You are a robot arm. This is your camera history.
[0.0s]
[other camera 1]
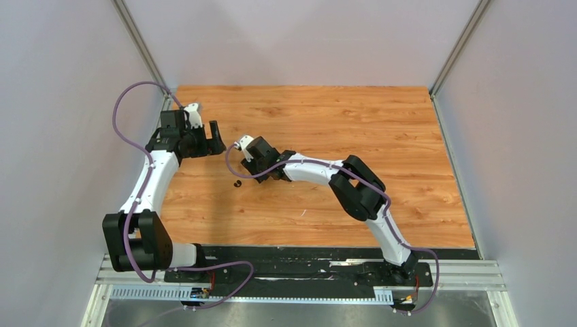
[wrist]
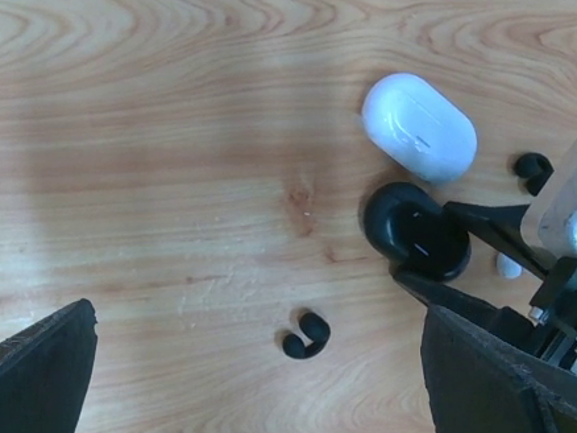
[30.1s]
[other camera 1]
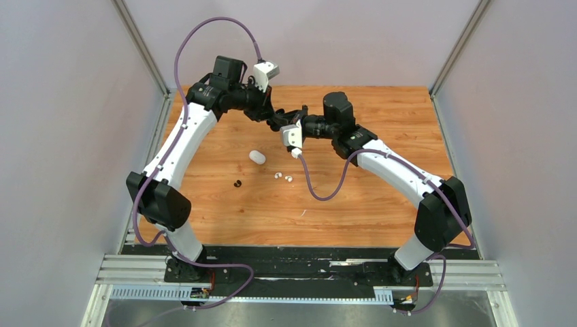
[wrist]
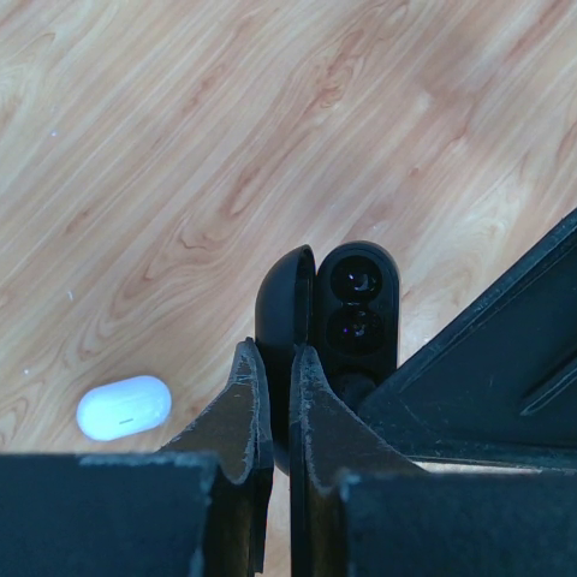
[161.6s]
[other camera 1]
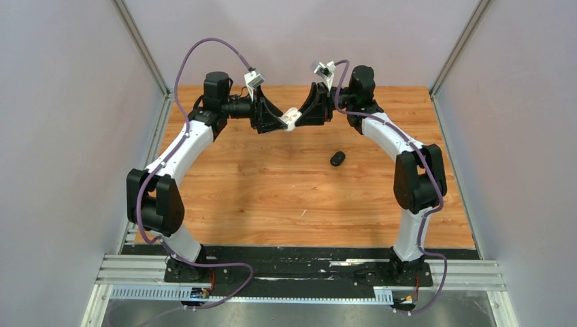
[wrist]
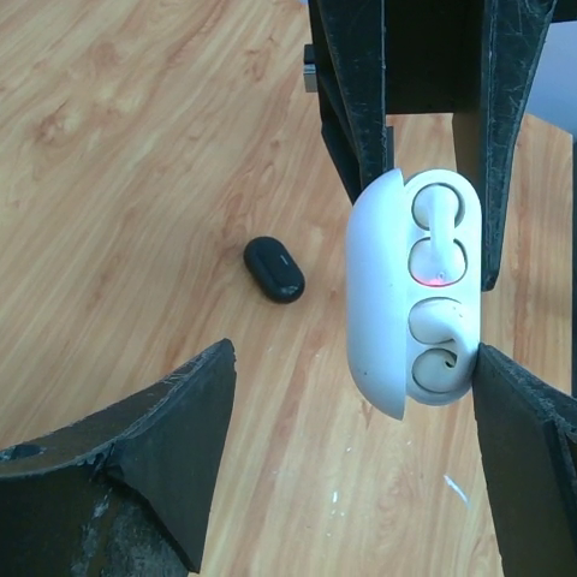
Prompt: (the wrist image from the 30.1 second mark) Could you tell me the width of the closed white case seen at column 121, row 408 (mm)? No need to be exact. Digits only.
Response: 39

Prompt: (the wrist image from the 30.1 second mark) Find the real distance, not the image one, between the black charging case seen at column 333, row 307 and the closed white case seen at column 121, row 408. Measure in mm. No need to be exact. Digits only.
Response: 277

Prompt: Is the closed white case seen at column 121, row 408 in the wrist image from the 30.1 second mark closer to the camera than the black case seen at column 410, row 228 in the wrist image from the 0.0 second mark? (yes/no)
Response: No.

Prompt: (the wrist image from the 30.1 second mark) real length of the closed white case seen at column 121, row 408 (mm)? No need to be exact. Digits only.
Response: 68

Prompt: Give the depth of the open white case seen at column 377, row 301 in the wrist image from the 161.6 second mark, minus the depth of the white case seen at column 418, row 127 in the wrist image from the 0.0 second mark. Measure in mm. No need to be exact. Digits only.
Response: -157

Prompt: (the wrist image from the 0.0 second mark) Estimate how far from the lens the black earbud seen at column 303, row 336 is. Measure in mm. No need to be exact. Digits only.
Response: 311

